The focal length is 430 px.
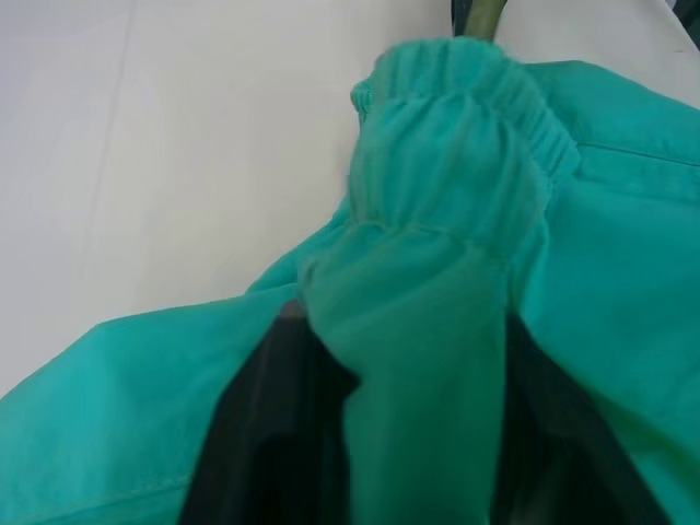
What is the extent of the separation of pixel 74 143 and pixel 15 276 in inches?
4.09

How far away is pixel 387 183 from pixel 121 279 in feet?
0.715

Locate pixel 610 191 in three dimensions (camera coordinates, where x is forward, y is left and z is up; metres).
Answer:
(0.106, -0.065, 0.018)

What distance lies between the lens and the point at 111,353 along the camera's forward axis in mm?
103

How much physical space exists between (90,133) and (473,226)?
0.326m

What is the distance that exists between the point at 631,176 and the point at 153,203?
0.810ft

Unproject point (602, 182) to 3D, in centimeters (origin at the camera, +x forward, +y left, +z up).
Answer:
(10.7, -6.4, 2.1)

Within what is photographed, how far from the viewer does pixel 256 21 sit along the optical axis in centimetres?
31.7

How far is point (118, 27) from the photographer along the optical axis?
0.360 meters

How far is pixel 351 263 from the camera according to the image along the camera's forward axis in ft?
0.230

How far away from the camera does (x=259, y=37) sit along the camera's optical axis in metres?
0.308

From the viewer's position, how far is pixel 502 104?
0.085 m

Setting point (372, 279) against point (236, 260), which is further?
point (236, 260)

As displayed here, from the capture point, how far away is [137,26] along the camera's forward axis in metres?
0.353

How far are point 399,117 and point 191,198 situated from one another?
0.206 metres

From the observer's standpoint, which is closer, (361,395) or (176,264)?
(361,395)

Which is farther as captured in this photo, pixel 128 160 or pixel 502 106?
pixel 128 160

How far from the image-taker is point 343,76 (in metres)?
0.271

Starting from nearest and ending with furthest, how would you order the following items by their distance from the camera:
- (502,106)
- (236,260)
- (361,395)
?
1. (361,395)
2. (502,106)
3. (236,260)

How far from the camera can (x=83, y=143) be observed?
304 millimetres

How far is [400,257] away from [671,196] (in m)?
0.081

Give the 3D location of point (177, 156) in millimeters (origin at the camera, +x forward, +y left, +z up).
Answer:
(275, 110, 70)

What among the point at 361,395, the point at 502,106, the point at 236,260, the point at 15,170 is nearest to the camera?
the point at 361,395
